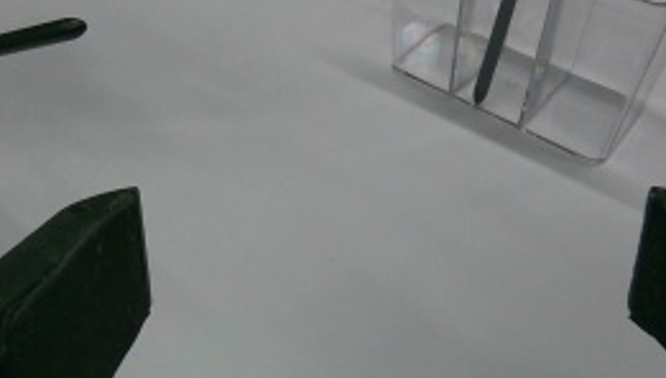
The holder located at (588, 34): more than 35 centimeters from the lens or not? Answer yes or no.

No

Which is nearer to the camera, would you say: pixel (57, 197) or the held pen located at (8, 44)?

held pen located at (8, 44)

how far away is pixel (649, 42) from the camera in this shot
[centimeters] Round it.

21

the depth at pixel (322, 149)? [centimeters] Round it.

28

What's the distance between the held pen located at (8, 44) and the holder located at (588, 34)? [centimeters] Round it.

22

